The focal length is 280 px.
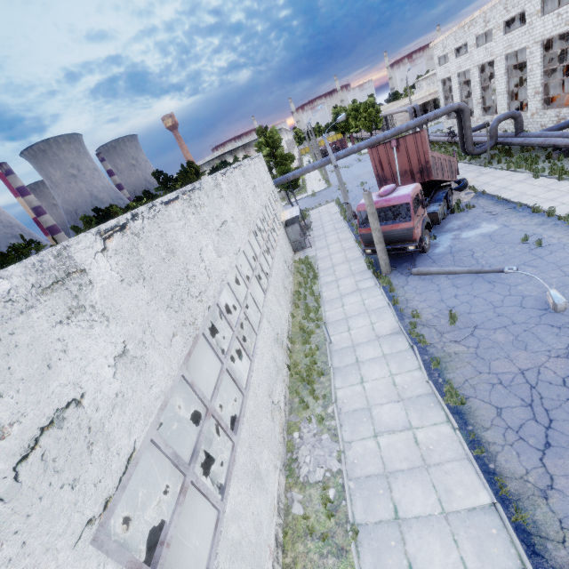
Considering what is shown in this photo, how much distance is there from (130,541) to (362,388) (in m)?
8.27

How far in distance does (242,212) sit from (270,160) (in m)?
19.7

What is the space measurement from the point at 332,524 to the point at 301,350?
6503 millimetres

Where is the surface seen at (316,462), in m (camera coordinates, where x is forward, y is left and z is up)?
(8.01, -0.89, -5.02)

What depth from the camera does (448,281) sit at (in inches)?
504

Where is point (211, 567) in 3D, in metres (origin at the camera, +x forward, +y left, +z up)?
(4.59, 1.18, -4.57)

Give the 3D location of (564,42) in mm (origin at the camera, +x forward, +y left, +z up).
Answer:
(36594, -35965, 31162)

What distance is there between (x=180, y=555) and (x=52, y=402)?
715 centimetres

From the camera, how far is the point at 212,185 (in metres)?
10.2

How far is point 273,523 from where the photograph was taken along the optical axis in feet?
22.2

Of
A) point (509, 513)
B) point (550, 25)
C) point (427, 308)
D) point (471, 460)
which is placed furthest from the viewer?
point (550, 25)

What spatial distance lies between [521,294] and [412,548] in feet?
30.2

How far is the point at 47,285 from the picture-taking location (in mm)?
3537

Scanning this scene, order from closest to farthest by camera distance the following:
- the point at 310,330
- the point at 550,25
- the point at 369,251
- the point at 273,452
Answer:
the point at 273,452
the point at 310,330
the point at 369,251
the point at 550,25

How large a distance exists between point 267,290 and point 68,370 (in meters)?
9.48

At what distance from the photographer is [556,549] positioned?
16.9 ft

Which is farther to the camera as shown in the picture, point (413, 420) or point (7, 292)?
point (413, 420)

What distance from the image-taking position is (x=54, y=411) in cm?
316

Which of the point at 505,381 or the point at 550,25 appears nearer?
the point at 505,381

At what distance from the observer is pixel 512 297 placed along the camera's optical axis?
10.6 metres

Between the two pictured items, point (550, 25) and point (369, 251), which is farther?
point (550, 25)

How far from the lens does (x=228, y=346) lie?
7680 mm

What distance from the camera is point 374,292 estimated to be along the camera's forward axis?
46.8ft
